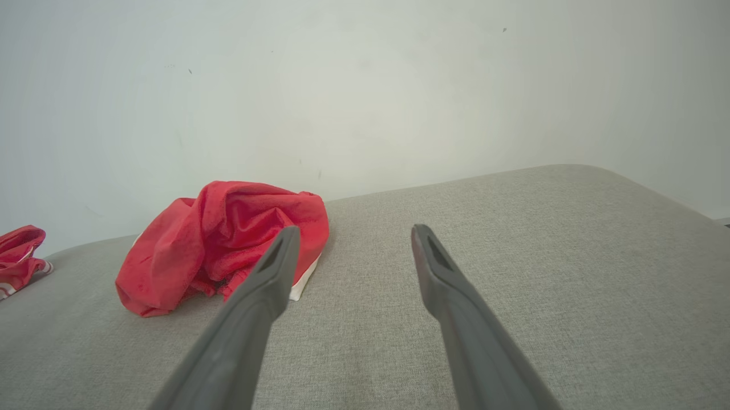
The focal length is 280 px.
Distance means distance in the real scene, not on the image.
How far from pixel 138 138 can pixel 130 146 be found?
32 mm

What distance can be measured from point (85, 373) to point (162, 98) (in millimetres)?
529

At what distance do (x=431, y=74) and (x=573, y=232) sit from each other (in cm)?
38.7

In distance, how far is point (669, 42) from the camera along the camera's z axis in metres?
0.467

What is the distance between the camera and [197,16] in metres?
0.478

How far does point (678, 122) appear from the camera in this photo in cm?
53.1

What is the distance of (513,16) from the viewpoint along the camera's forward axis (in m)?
0.465

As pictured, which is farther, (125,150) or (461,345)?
(125,150)

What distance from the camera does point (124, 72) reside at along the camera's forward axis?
1.723ft

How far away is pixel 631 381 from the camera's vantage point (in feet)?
0.515

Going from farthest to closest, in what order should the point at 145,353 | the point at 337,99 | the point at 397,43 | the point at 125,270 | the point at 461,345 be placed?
the point at 337,99
the point at 397,43
the point at 125,270
the point at 145,353
the point at 461,345

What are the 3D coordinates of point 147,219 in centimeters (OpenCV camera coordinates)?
(-55.2, -2.1, 68.4)

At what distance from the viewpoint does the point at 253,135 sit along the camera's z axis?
1.899 ft

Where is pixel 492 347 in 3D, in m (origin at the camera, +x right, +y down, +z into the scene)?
(0.029, 0.028, 0.065)

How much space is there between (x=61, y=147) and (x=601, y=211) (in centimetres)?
102.1

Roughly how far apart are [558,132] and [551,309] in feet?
1.632

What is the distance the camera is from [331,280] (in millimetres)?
274

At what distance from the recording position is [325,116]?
1.827 feet

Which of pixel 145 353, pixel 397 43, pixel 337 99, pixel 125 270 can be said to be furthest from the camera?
pixel 337 99

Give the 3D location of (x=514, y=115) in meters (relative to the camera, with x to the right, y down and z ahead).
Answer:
(0.289, -0.222, 0.543)

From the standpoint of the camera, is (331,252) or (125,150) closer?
(331,252)

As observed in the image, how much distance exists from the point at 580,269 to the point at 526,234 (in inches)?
2.37

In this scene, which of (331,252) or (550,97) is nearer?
(331,252)
